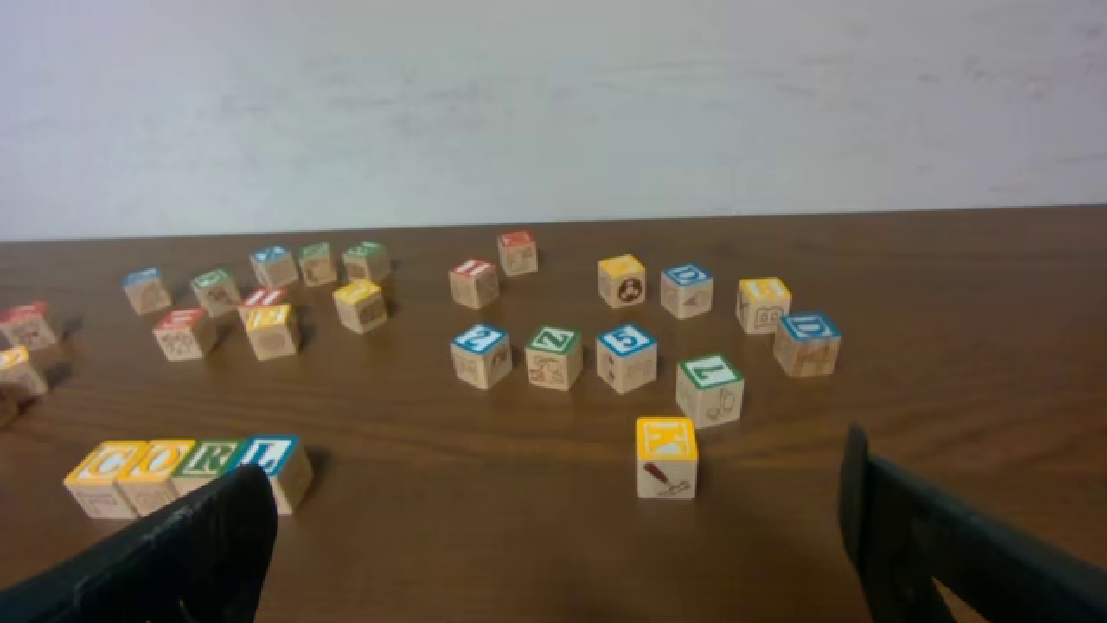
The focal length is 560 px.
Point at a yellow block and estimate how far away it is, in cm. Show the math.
Pixel: (666, 433)
Edge pixels: (637, 438), (694, 438)
Size in pixels = 694 - 637 = 57 px
Real size ≈ 2.9 cm
Distance from the camera = focal length × real size / size in pixels = 560 × 2.9 / 57 = 28.5 cm
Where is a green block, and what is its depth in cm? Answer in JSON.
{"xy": [556, 340], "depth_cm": 37.4}
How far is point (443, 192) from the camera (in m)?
0.613
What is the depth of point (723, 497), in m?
0.291
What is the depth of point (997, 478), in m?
0.285
